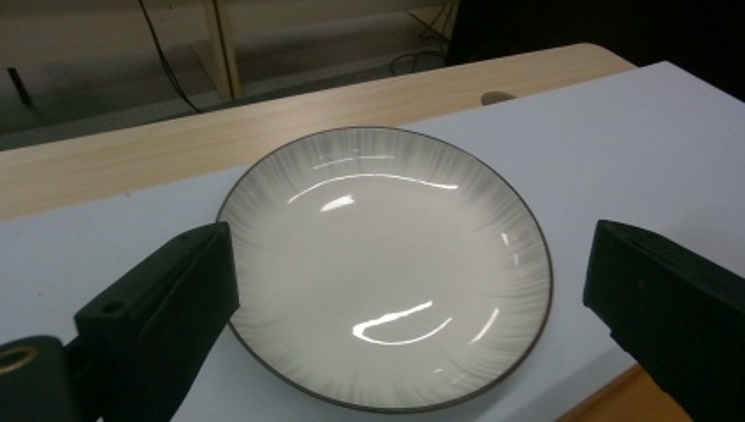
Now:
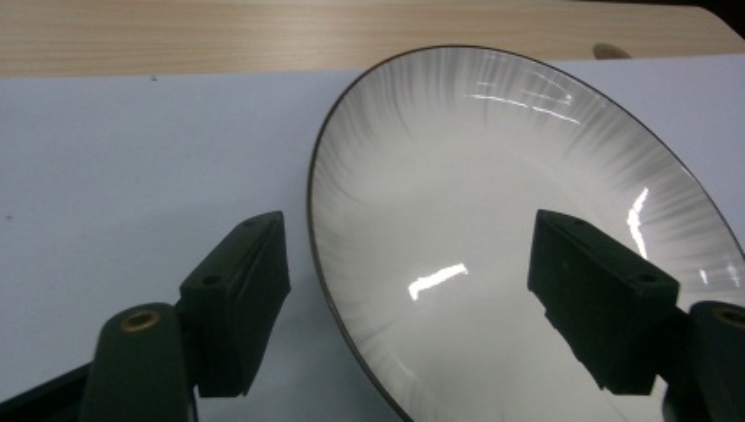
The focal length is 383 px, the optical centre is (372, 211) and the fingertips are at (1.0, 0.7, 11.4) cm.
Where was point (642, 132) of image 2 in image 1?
[472, 161]
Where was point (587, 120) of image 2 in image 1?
[436, 158]
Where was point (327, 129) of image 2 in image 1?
[227, 205]
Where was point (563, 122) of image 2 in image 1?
[420, 162]
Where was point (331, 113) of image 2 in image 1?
[229, 195]
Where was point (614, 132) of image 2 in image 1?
[455, 164]
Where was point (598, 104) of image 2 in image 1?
[438, 147]
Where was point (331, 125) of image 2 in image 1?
[230, 202]
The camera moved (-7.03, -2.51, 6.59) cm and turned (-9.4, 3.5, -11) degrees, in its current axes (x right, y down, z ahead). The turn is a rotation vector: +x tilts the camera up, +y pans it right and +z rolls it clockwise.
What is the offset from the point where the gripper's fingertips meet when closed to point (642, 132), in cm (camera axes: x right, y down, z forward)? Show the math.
Same point in image 1: (472, 161)
Lens distortion: small
With the camera's turn undone = (472, 161) rotated by (9.4, -3.5, 11) degrees = (464, 115)
Disparity in x = 464 − 642 = -178 px
Pixels from centre = 464 − 372 = 92 px
Depth = (focal length × move right − pixels from centre × move ahead) / disparity = (383 × (-7.03) − 92 × 6.59) / (-178) = (-2692.49 − 606.28) / (-178) = -3298.77 / (-178) = 18.5 cm
Right of the camera ≈ 13.2 cm
Down from the camera ≈ -3.8 cm
Offset = (right, down, depth) − fingertips = (13.2, -3.8, 18.5) − (1.0, 0.7, 11.4) = (12.2, -4.5, 7.1) cm
Between the fingers? no
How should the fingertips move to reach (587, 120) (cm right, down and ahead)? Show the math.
Same point in image 1: (436, 158)
Lens distortion: small
With the camera's turn undone = (436, 158) rotated by (9.4, -3.5, 11) degrees = (429, 105)
Disparity in x = 429 − 587 = -158 px
Pixels from centre = 429 − 372 = 57 px
Depth = (focal length × move right − pixels from centre × move ahead) / disparity = (383 × (-7.03) − 57 × 6.59) / (-158) = (-2692.49 − 375.63) / (-158) = -3068.12 / (-158) = 19.4 cm
Right of the camera = (x − centre x) × depth / focal length = (587 − 372) × 19.4 / 383 = 10.9 cm
Down from the camera = (y − centre y) × depth / focal length = (120 − 211) × 19.4 / 383 = -4.6 cm
Offset = (right, down, depth) − fingertips = (10.9, -4.6, 19.4) − (1.0, 0.7, 11.4) = (9.9, -5.3, 8.0) cm
Between the fingers? no
